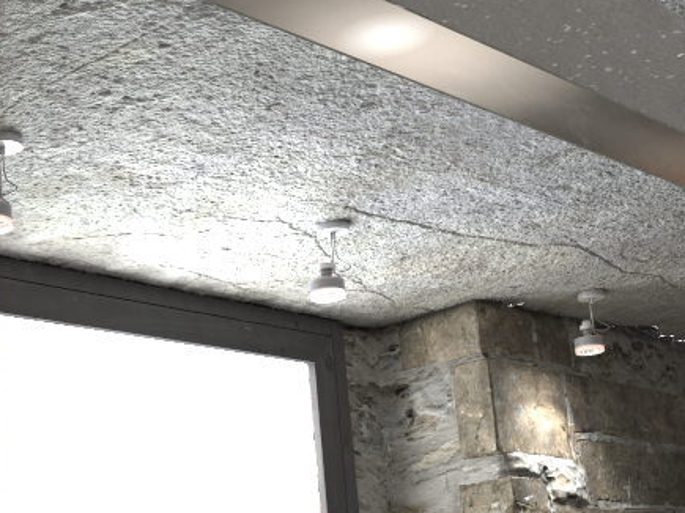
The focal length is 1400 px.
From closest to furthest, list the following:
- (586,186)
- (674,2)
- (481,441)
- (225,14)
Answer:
(225,14) < (674,2) < (586,186) < (481,441)

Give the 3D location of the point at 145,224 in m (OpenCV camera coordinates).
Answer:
(-0.41, -0.07, 2.93)

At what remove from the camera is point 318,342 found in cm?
377

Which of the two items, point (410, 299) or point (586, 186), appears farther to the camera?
point (410, 299)

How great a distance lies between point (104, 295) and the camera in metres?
3.22

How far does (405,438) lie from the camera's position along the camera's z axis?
385 cm

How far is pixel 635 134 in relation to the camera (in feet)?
3.99

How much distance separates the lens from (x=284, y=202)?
2880 millimetres

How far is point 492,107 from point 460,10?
0.47 ft

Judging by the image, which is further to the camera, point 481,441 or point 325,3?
point 481,441

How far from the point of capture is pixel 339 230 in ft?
9.98

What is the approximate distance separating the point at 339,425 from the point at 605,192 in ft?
3.52

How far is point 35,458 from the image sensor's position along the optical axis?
117 inches

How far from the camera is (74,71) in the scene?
2192 mm

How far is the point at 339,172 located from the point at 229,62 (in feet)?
1.88

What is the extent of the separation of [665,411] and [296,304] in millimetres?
1351

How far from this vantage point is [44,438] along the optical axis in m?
3.01

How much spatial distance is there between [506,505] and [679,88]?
2.53m

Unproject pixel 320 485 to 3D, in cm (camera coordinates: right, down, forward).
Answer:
(-6, 60, 365)

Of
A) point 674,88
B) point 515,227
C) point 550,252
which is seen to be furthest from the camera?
point 550,252

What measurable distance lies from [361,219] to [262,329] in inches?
26.7

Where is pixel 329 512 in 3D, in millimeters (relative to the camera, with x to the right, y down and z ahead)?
(-31, 668, 3627)

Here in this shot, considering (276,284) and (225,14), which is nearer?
(225,14)
